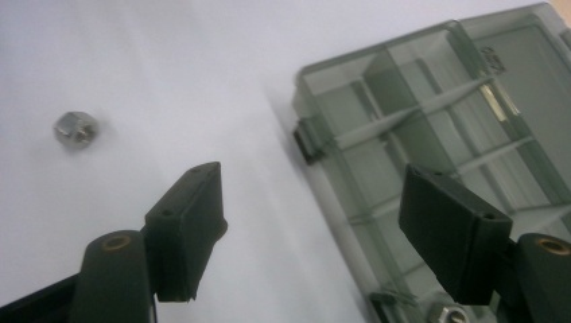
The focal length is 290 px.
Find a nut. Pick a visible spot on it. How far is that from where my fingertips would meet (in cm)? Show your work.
Where the fingertips would meet: pixel (308, 184), depth ≈ 11.2 cm
Nut: pixel (76, 127), depth ≈ 17.3 cm
Forward = object depth - fingertip depth = 17.3 - 11.2 = 6.1 cm
Right of the fingertips ≈ -13.3 cm
Down from the fingertips ≈ -2.9 cm
Straight-line distance = √(forward² + right² + down²) = √(6.1² + (-13.3)² + (-2.9)²) = 14.9 cm
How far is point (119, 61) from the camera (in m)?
0.21
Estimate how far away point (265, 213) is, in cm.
19.4
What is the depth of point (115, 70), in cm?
20.5
